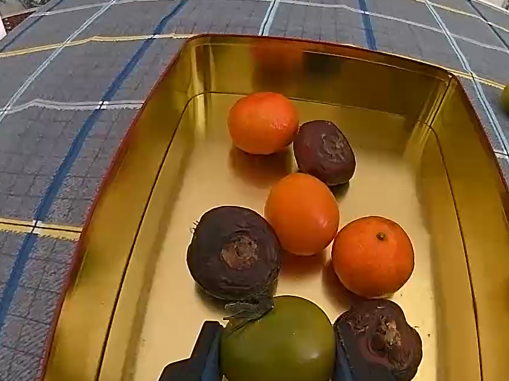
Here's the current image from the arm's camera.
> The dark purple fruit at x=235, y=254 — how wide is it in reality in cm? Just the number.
3.8
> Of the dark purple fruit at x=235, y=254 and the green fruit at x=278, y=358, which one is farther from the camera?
dark purple fruit
